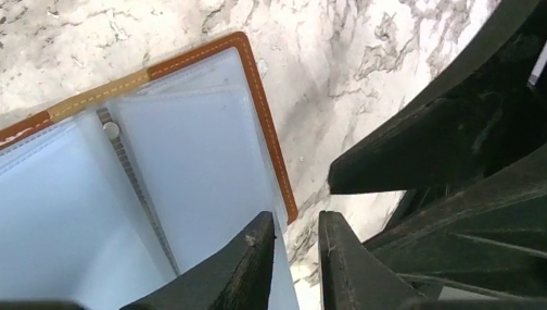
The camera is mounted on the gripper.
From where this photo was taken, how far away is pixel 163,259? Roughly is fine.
Pixel 163,259 sits about 19 centimeters away.
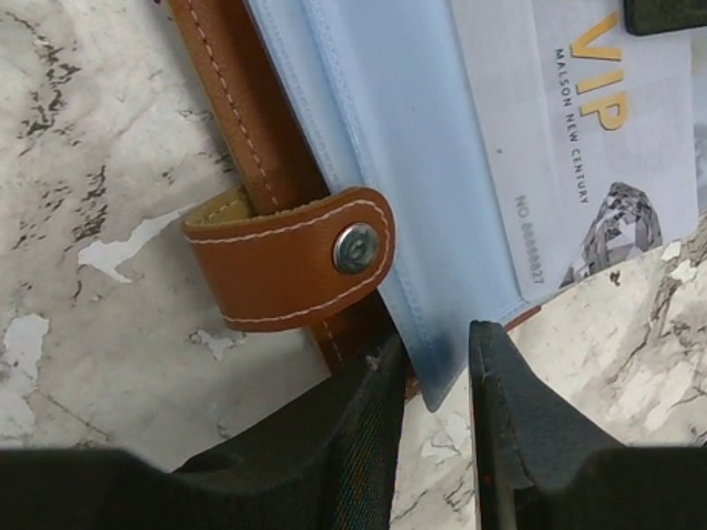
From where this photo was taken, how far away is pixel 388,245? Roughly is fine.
Pixel 388,245 sits about 13 centimeters away.
